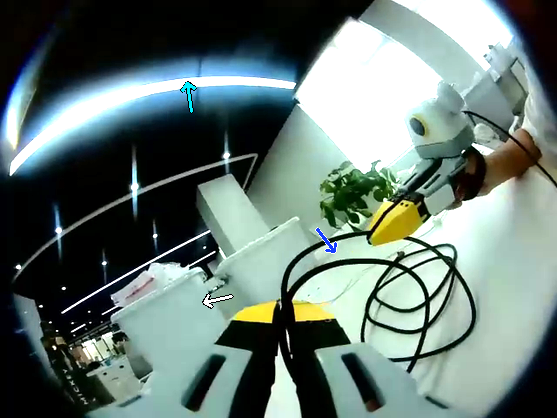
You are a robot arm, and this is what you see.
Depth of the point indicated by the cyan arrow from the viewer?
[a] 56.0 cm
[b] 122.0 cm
b

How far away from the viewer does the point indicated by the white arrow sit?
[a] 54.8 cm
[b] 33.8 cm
a

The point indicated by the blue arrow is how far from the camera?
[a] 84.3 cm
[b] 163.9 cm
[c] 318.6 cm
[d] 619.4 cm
a

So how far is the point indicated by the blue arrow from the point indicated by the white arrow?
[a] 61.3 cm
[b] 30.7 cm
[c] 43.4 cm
a

